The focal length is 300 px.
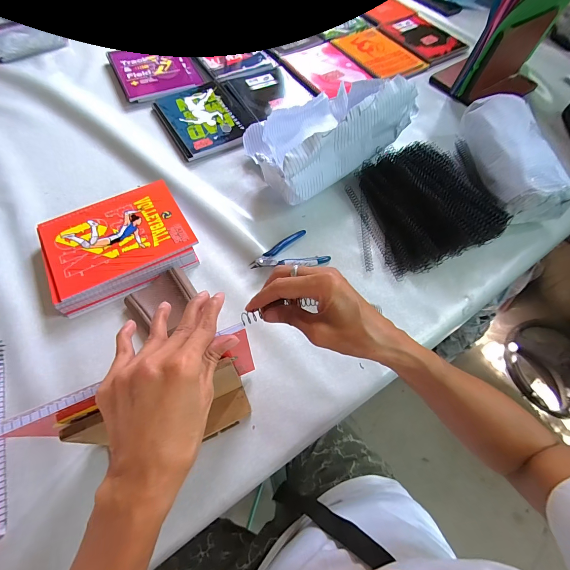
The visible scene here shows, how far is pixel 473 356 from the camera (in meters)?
1.252

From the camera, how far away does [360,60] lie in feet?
2.491

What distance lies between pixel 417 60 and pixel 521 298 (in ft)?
3.817

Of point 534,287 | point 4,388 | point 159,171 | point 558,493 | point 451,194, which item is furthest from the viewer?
point 534,287

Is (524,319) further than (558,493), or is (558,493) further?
(524,319)

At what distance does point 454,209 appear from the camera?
0.471m

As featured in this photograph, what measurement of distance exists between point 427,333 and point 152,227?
44.3cm

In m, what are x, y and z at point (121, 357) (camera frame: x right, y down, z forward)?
(-0.129, 0.058, 0.236)

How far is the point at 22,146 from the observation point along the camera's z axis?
58.4 cm

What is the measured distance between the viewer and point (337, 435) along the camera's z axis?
1.754 ft

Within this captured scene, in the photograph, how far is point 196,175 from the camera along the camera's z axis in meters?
0.561

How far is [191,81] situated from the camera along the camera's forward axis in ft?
2.270

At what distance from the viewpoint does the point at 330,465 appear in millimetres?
489

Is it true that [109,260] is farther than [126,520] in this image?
Yes

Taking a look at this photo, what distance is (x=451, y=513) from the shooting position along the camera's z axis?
1.065m

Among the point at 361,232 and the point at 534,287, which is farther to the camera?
the point at 534,287

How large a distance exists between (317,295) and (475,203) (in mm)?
398

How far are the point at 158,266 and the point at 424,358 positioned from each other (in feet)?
1.212

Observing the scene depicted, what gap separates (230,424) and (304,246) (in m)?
0.289

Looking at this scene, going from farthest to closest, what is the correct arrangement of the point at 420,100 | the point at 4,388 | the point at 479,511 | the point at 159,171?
the point at 479,511 → the point at 420,100 → the point at 159,171 → the point at 4,388

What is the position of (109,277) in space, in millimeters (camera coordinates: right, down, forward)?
(-247, -11, 418)

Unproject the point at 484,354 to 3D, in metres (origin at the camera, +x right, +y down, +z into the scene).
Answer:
(0.892, 0.309, 1.332)

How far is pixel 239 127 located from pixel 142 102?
0.795ft
